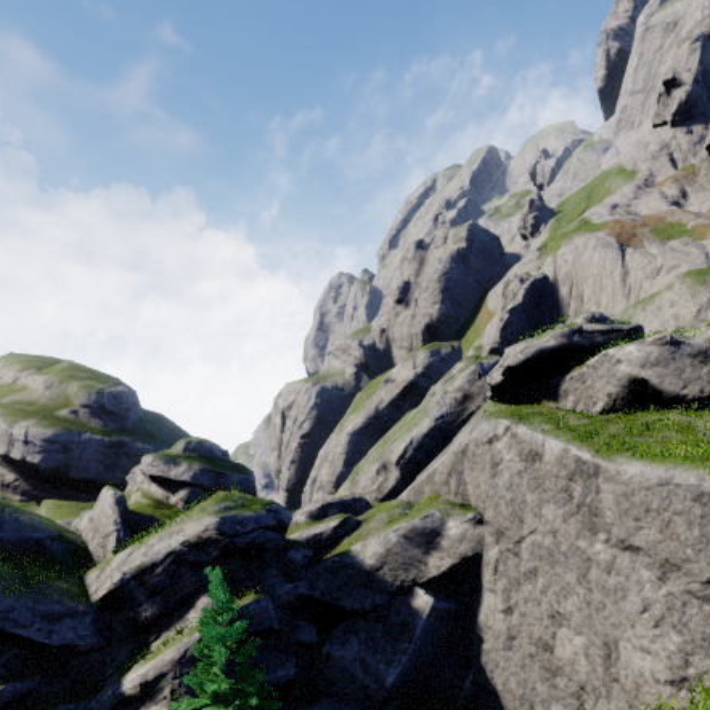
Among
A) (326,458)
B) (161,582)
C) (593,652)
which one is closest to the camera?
(593,652)

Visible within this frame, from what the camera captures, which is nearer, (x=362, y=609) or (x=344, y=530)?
(x=362, y=609)

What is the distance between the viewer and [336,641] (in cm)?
3155

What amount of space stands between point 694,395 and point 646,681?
1507 centimetres

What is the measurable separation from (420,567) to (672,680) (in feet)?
49.6

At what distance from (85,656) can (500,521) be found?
26689 millimetres

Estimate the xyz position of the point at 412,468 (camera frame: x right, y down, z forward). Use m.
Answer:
(5.04, 10.18, 44.06)

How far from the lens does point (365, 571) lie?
31431mm

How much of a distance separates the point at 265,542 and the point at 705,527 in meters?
21.9

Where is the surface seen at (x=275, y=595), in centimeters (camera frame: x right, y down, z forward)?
(-458, 1399, 2831)

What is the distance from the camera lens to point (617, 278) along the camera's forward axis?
51859 millimetres

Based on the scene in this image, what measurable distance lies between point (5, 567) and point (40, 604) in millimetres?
3013

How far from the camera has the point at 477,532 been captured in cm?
3106

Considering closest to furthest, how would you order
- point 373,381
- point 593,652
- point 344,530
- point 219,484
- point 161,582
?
1. point 593,652
2. point 161,582
3. point 344,530
4. point 219,484
5. point 373,381

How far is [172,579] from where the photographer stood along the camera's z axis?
2810 centimetres

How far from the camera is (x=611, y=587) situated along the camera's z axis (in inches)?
853

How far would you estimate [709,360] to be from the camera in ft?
91.9

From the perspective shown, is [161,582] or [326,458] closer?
[161,582]

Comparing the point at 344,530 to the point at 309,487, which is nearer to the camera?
the point at 344,530

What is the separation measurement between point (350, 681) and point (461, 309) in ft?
181

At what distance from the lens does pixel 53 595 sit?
1108 inches

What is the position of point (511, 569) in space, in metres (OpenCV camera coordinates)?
(9.14, 12.59, 28.32)

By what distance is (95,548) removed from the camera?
32912 mm
